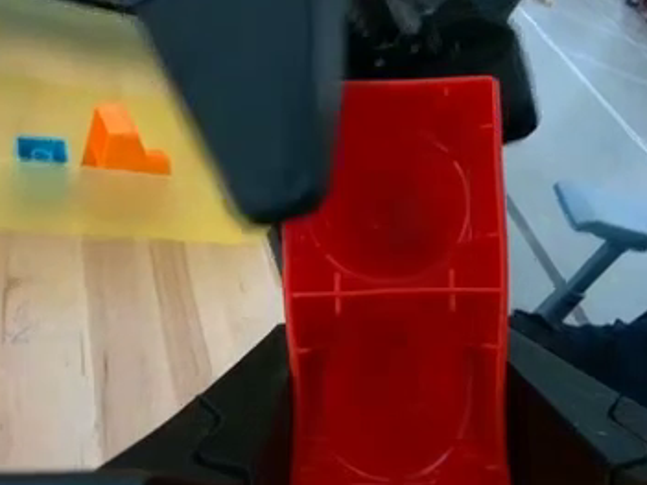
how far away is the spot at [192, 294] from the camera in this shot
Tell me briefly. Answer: The spot at [192, 294] appears at a camera distance of 40.9cm.
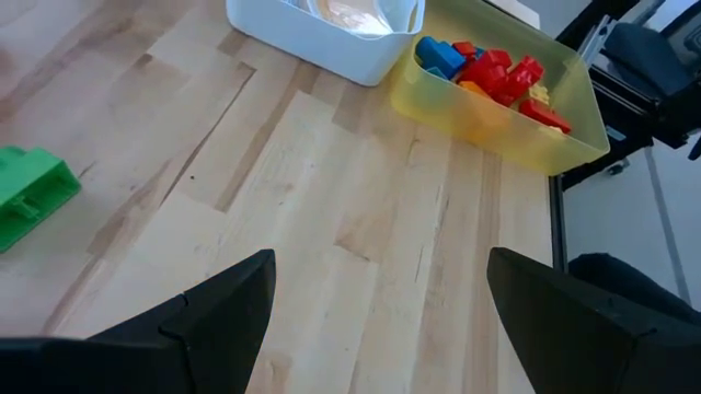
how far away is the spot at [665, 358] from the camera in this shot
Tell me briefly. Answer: The spot at [665, 358] appears at a camera distance of 5.3cm.
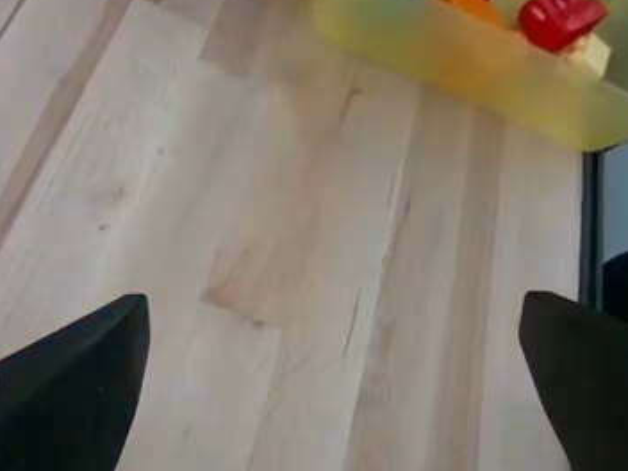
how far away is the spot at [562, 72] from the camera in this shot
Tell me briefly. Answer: The spot at [562, 72] appears at a camera distance of 34.6cm.
